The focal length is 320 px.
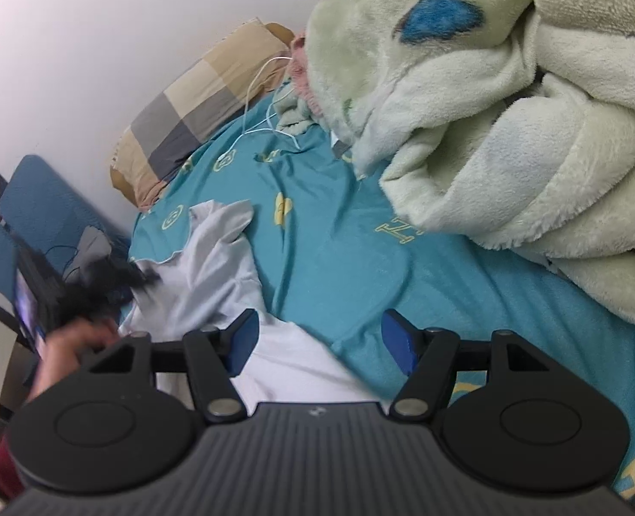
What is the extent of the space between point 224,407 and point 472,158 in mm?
160

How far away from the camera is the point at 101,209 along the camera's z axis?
1140 mm

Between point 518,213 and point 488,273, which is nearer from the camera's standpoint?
point 518,213

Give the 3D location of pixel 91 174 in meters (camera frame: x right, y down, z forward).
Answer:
(-0.934, -0.332, 1.041)

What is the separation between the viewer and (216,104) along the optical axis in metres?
0.844

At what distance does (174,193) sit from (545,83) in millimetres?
859

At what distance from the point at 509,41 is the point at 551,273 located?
188mm

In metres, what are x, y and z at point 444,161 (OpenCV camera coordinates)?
(0.094, -0.071, 0.215)

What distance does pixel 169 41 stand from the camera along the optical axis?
2.879 feet

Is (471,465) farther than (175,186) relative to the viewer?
No

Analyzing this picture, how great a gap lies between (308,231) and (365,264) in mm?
103

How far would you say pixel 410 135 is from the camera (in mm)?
196

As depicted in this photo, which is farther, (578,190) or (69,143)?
(69,143)

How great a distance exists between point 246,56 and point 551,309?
102.5 cm

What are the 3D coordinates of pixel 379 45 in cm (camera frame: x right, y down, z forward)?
(5.4, -18.4, 23.0)

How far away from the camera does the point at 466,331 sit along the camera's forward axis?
234 millimetres

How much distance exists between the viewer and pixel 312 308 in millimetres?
322

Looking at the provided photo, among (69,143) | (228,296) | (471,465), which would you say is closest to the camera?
(471,465)

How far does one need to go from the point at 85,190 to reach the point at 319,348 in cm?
131.4

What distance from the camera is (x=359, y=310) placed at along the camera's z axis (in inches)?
11.50

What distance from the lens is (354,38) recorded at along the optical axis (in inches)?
10.00

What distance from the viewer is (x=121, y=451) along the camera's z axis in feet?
0.131

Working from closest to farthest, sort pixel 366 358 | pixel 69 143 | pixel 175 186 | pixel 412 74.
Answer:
1. pixel 412 74
2. pixel 366 358
3. pixel 175 186
4. pixel 69 143
